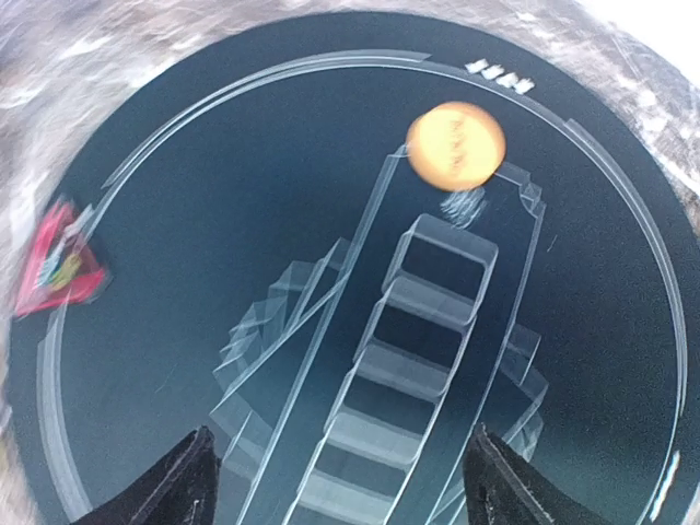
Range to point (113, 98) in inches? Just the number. 8.3
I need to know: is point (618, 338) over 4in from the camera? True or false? True
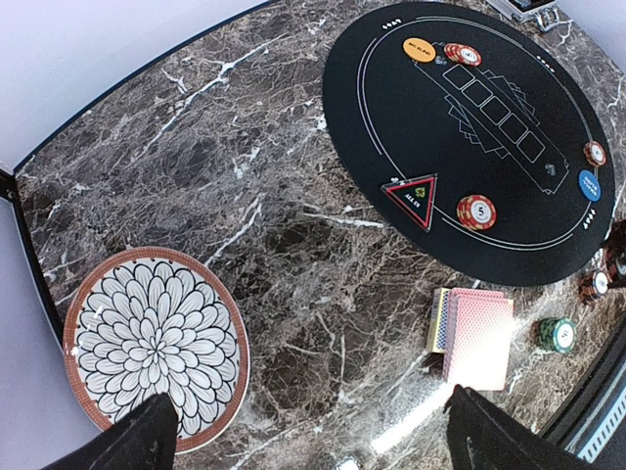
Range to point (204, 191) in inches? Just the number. 14.2
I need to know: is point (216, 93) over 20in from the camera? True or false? False
